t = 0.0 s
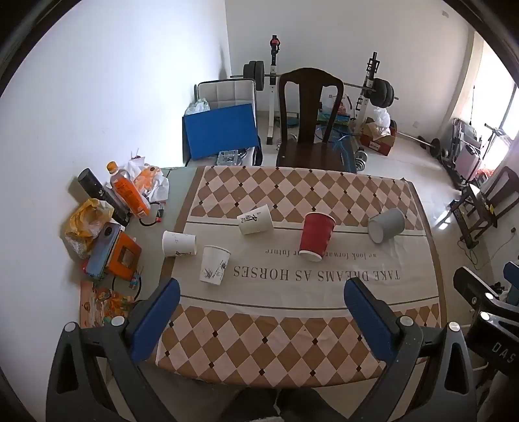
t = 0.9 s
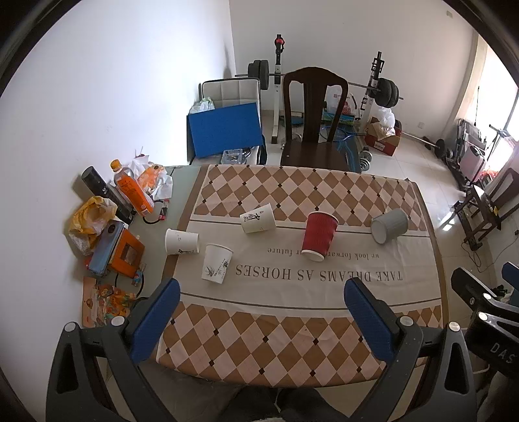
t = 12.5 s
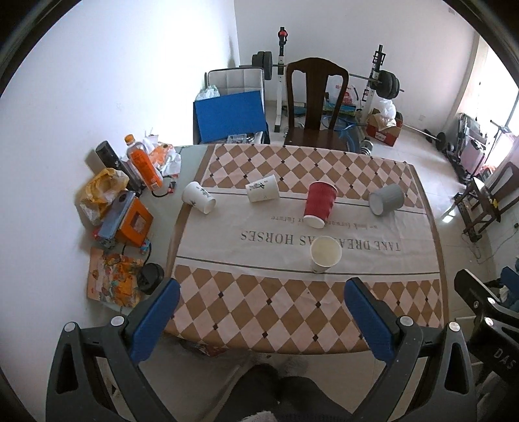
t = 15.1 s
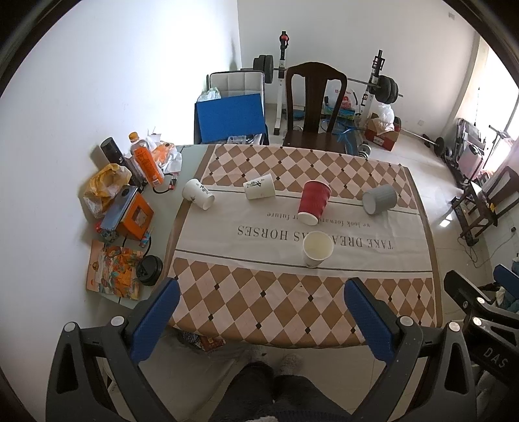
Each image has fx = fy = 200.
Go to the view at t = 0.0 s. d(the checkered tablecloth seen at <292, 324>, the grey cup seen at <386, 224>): 37.6 cm.
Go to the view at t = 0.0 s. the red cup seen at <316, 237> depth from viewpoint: 48.6 cm.
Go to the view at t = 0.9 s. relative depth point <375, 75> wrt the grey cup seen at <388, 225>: 86.2 cm.
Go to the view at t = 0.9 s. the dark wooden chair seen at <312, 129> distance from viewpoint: 123.3 cm.
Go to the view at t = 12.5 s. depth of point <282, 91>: 196.3 cm.
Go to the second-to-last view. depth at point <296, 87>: 200.6 cm.
